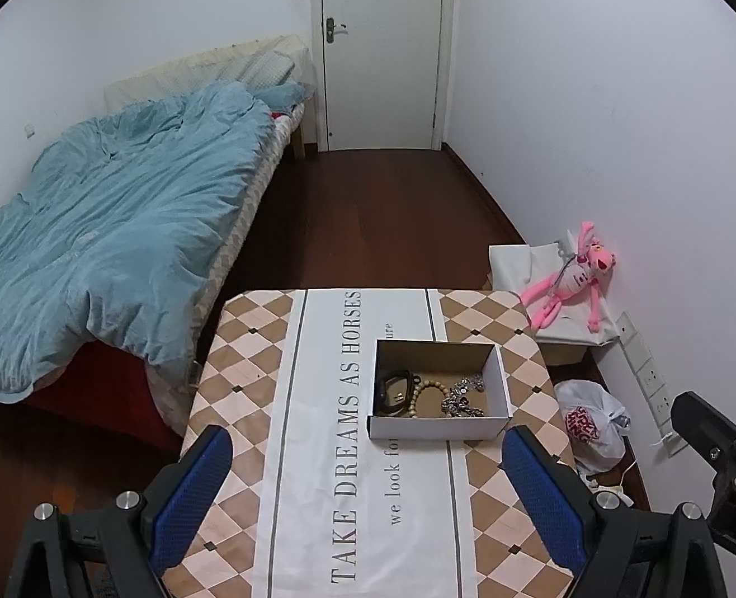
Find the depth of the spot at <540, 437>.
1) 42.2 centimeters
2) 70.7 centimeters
1) 42.2 centimeters
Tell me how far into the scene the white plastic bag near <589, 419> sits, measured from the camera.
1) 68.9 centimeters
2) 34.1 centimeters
1) 68.9 centimeters
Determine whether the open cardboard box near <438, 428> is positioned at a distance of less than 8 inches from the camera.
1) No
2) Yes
1) No
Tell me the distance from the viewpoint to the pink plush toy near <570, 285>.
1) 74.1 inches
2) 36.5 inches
2) 36.5 inches
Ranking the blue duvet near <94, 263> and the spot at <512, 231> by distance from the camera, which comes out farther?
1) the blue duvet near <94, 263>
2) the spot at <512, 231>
2) the spot at <512, 231>
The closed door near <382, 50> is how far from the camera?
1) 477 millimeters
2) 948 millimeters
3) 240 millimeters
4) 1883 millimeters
4) 1883 millimeters
